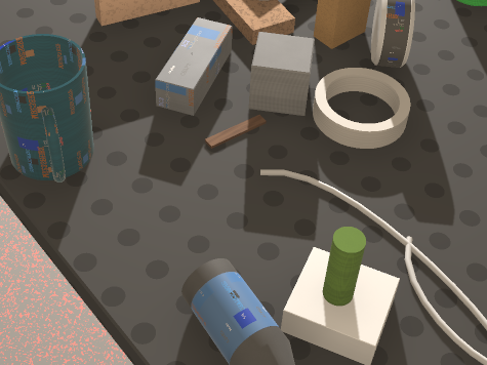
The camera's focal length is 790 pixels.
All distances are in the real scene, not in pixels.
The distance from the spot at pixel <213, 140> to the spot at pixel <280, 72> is 9.4 cm.
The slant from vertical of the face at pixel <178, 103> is 0 deg.
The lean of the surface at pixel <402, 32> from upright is 31 deg.
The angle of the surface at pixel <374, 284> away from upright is 90 deg.
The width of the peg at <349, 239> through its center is 2.4 cm.
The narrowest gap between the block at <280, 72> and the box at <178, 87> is 3.8 cm.
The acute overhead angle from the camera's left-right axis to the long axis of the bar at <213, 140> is 35 deg.
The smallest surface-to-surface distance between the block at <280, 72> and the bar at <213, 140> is 0.9 cm.
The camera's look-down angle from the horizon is 48 deg.
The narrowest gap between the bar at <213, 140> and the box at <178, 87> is 3.7 cm.
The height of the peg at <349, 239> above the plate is 6.7 cm.
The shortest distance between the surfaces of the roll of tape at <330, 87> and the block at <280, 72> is 0.7 cm.
